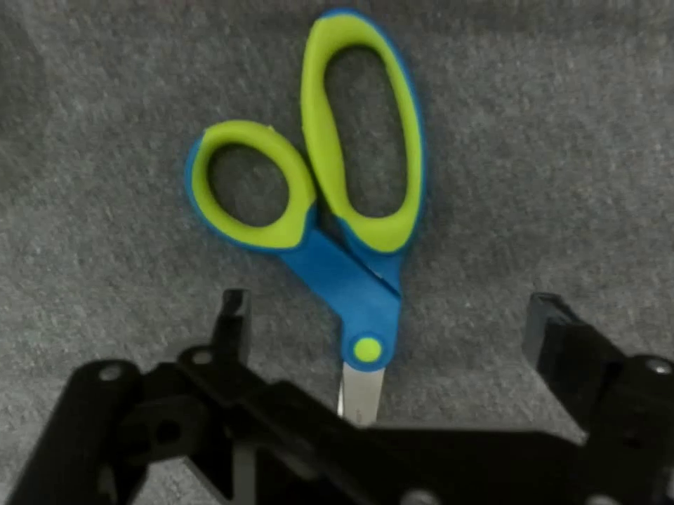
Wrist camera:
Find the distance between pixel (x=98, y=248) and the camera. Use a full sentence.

The picture puts pixel (x=98, y=248) at a depth of 19.2 cm.

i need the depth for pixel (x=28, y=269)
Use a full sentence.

In this image, the depth of pixel (x=28, y=269) is roughly 19.4 cm.

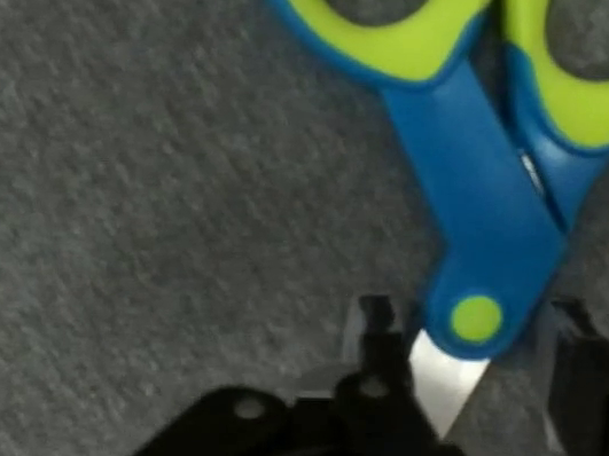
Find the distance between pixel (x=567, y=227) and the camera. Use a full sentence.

The picture puts pixel (x=567, y=227) at a depth of 15.9 cm.

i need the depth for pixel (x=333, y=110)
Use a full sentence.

In this image, the depth of pixel (x=333, y=110) is roughly 16.3 cm.

